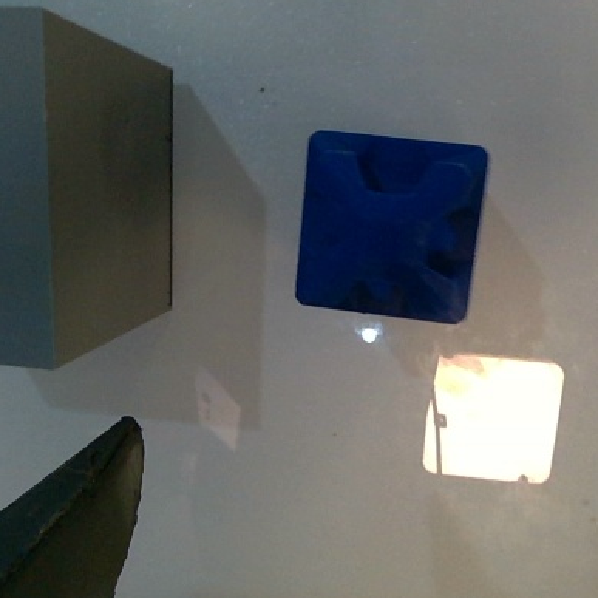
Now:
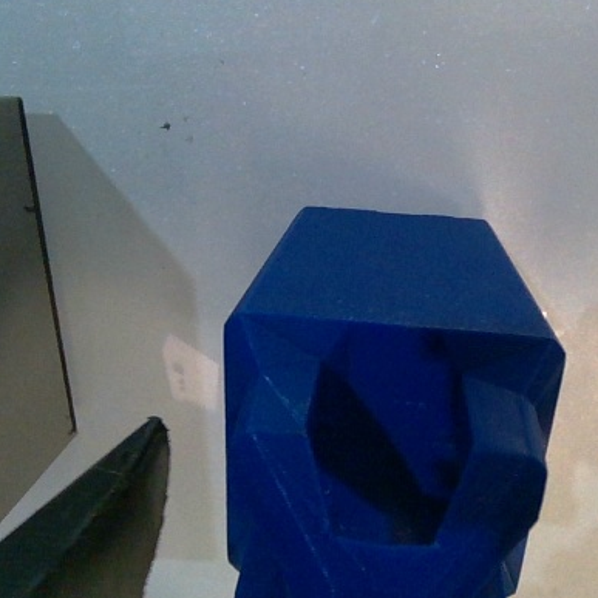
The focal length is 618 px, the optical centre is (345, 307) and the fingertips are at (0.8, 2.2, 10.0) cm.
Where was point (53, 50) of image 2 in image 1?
[194, 43]
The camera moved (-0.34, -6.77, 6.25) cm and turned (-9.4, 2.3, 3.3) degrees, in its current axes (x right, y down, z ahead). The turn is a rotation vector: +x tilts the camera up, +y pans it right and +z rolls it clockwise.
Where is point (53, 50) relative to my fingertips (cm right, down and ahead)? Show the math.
Same point in image 1: (194, 43)
Lens distortion: small
With the camera's turn undone = (194, 43) rotated by (9.4, -2.3, -3.3) degrees = (133, -80)
Shift in y = -80 − 50 = -130 px
Pixels from centre = -80 − 307 = -387 px
Depth = (focal length × move down − pixels from centre × move ahead) / shift = (618 × (-6.77) − (-387) × 6.25) / (-130) = (-4183.86 − (-2418.75)) / (-130) = -1765.11 / (-130) = 13.6 cm
Right of the camera = (x − centre x) × depth / focal length = (53 − 345) × 13.6 / 618 = -6.4 cm
Down from the camera = (y − centre y) × depth / focal length = (50 − 307) × 13.6 / 618 = -5.7 cm
From the fingertips = (right, down, depth) − fingertips = (-6.4, -5.7, 13.6) − (0.8, 2.2, 10.0) = (-7.2, -7.9, 3.6) cm
Is that point where the fingertips would close? no
